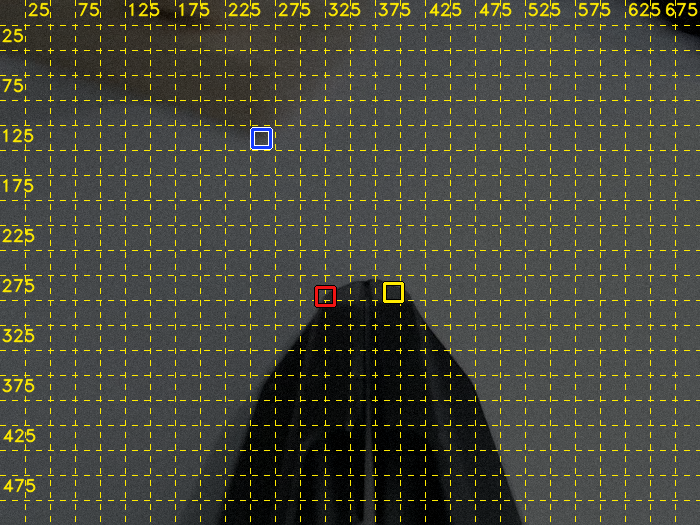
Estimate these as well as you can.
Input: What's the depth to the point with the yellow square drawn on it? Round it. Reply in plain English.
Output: Around 8 cm.
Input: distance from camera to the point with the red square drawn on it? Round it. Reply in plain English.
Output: 8 cm or so.
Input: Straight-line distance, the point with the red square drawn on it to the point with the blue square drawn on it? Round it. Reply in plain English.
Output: Approximately 10 cm.
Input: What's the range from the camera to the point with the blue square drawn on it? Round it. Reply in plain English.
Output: Its depth is about 14 cm.
